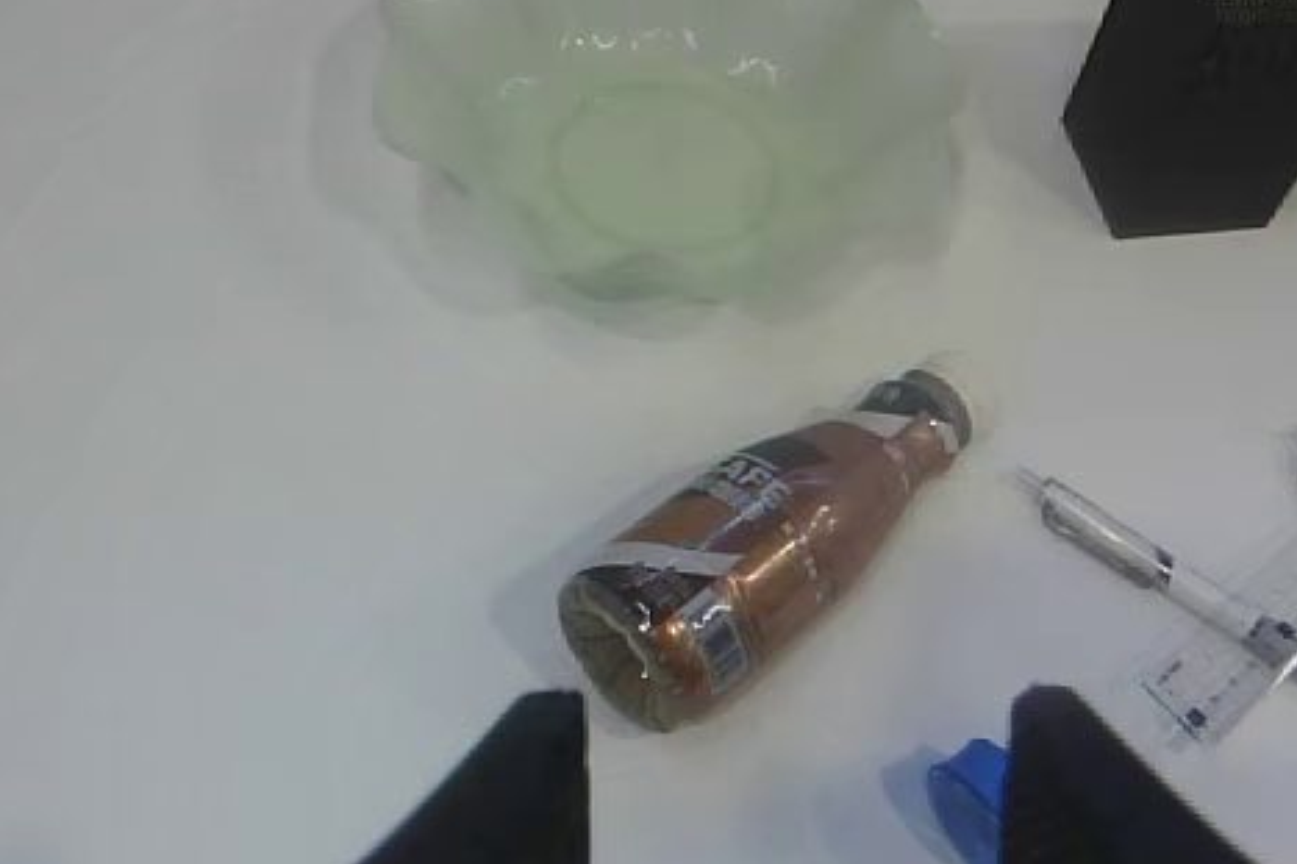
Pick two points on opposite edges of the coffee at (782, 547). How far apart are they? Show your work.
Physical size ≈ 5.5 cm
Edge pixels: (715, 465), (831, 607)
Size in the image = √((831 - 715)² + (607 - 465)²) = 183 px
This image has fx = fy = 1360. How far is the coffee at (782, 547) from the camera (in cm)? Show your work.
Depth = focal length · physical size / size in the image = 1360 · 5.5 / 183 = 40.9 cm
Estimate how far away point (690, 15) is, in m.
0.573
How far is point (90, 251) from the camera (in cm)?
48.7
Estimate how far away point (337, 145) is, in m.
0.532
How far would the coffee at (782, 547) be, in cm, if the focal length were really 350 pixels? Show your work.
Depth = focal length · physical size / size in the image = 350 · 5.5 / 183 = 10.5 cm
